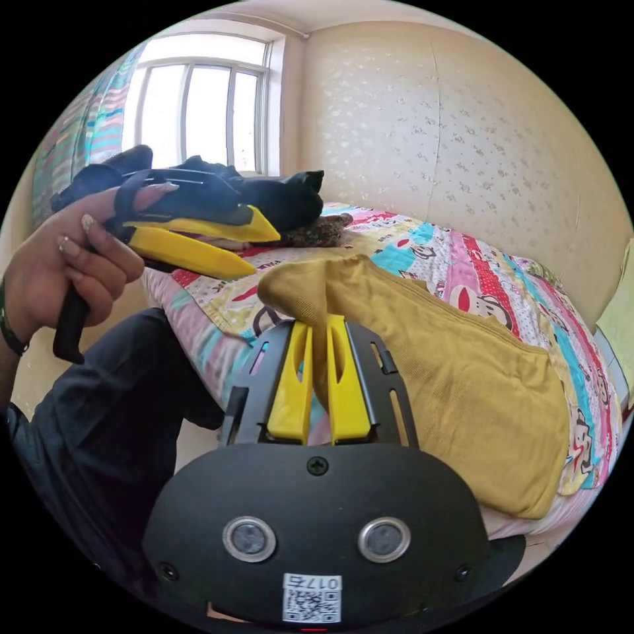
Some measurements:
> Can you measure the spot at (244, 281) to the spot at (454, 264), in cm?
~70.3 cm
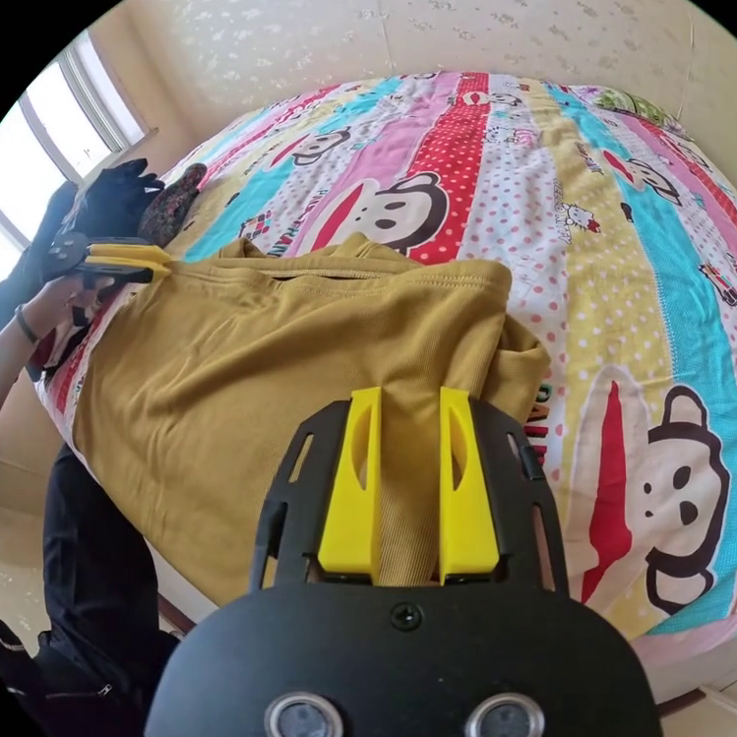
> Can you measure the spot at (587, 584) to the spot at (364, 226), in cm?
~40.7 cm
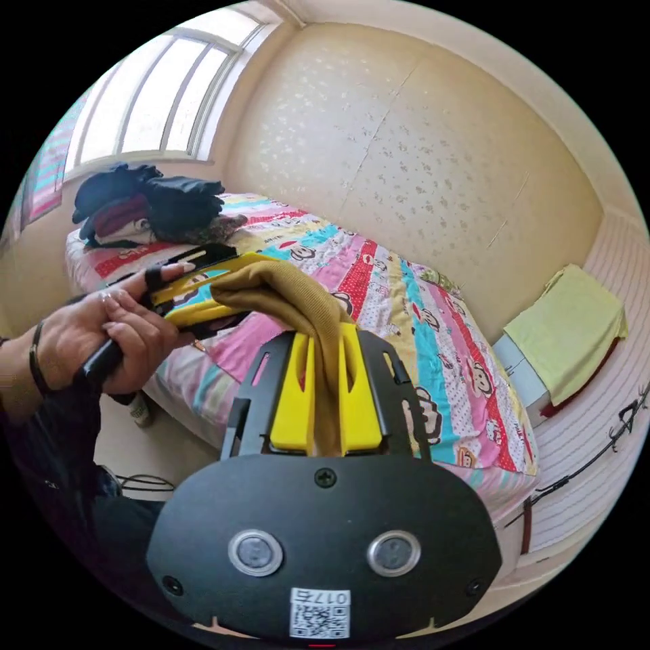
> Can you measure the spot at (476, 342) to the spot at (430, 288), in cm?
~56.8 cm
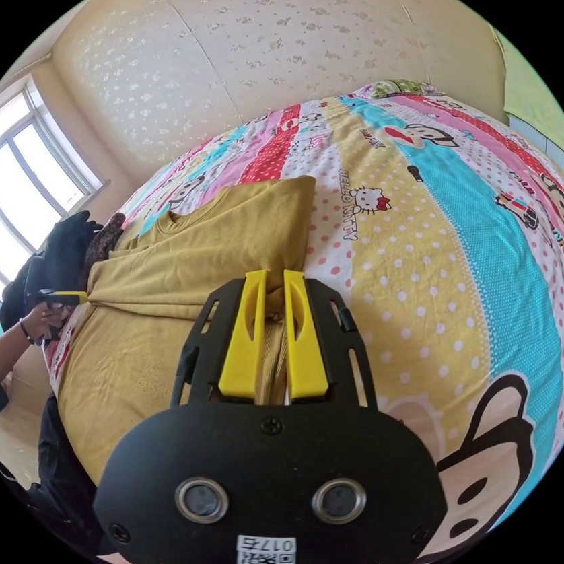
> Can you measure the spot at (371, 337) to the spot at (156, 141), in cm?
~204.3 cm
